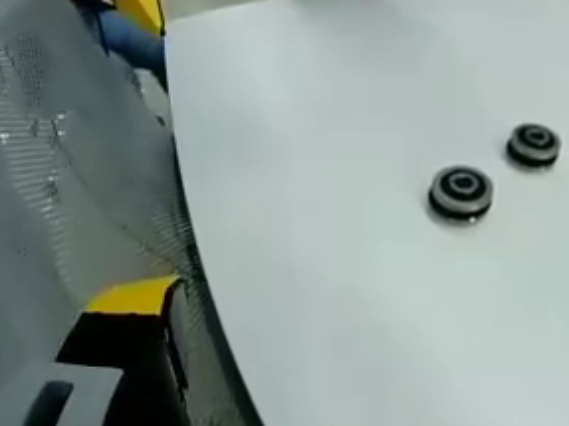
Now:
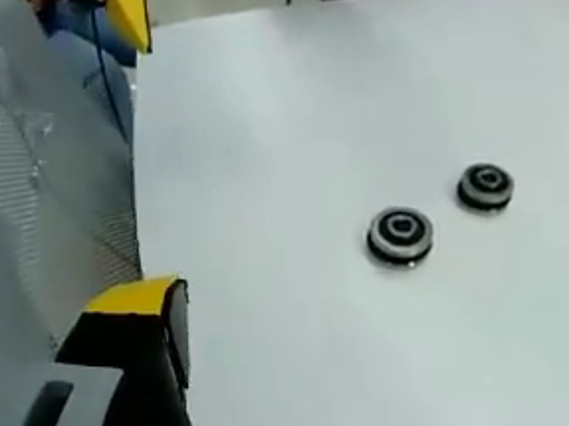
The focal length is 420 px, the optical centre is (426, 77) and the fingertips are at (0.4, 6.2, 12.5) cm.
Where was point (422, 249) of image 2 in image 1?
[483, 205]
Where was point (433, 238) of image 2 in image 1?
[492, 194]
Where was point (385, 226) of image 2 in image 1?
[447, 183]
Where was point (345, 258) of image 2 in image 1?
[409, 215]
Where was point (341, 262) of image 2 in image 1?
[406, 219]
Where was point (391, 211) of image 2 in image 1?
[451, 169]
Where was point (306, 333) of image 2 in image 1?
[377, 293]
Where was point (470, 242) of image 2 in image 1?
[525, 199]
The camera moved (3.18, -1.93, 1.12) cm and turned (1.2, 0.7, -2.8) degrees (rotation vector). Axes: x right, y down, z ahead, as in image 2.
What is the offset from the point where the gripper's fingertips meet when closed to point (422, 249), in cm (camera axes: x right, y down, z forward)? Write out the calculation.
In image 1: (483, 205)
Lens distortion: small
With the camera's turn undone = (483, 205) rotated by (-1.2, -0.7, 2.8) degrees = (472, 217)
Parallax in x = 472 − 422 = 50 px
Pixels from centre = 472 − 426 = 46 px
Depth = (focal length × move right − pixels from centre × move ahead) ÷ parallax = (420 × 3.18 − 46 × 1.12) ÷ 50 = (1335.6 − 51.52) ÷ 50 = 1284.08 ÷ 50 = 25.7 cm
Right of the camera ≈ -0.3 cm
Down from the camera ≈ 11.2 cm
From the fingertips = (right, down, depth) − fingertips = (-0.3, 11.2, 25.7) − (0.4, 6.2, 12.5) = (-0.7, 5.0, 13.2) cm
Would closing now pinch that exact spot? no
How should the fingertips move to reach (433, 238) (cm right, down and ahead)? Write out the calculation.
In image 1: (492, 194)
Lens distortion: small
With the camera's turn undone = (492, 194) rotated by (-1.2, -0.7, 2.8) degrees = (481, 206)
Parallax in x = 481 − 433 = 48 px
Pixels from centre = 481 − 426 = 55 px
Depth = (focal length × move right − pixels from centre × move ahead) ÷ parallax = (420 × 3.18 − 55 × 1.12) ÷ 48 = (1335.6 − 61.6) ÷ 48 = 1274 ÷ 48 = 26.5 cm
Right of the camera ≈ 0.4 cm
Down from the camera ≈ 10.7 cm
From the fingertips = (right, down, depth) − fingertips = (0.4, 10.7, 26.5) − (0.4, 6.2, 12.5) = (0.0, 4.5, 14.0) cm
Would closing now pinch that exact spot? no
